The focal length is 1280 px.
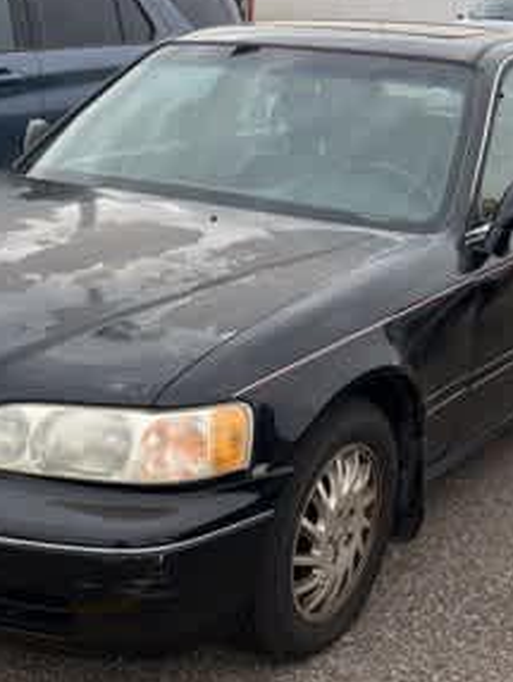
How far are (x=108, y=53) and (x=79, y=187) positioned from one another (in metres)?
2.72

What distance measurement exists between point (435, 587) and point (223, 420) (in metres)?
1.34

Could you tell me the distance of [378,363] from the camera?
3293 millimetres

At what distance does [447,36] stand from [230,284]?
1.73 meters

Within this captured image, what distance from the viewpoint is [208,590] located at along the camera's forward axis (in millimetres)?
2793

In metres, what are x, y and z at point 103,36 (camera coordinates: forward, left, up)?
(6.72, 0.78, 1.54)

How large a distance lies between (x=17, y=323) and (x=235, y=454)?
0.61 metres

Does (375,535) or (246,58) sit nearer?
(375,535)

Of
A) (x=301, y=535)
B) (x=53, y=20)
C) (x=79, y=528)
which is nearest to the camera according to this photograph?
(x=79, y=528)

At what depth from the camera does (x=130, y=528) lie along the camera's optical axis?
8.69 ft

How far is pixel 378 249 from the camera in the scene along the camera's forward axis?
11.9 feet

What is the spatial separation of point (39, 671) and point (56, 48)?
3.99 metres

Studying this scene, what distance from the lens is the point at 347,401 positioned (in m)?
3.24

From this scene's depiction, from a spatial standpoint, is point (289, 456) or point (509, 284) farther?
point (509, 284)

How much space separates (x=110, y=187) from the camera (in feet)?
13.5

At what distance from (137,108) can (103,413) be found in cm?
203

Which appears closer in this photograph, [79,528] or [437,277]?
[79,528]

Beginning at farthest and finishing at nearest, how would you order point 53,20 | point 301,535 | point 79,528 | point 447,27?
point 53,20, point 447,27, point 301,535, point 79,528

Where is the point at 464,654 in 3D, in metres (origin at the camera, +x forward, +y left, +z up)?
(3.44, -0.57, -0.85)

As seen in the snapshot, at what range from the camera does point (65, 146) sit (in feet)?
14.7

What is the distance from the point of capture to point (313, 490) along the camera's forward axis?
10.2ft

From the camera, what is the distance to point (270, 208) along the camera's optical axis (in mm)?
3890

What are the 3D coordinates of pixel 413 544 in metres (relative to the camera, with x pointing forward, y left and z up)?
(4.15, -0.51, -0.67)
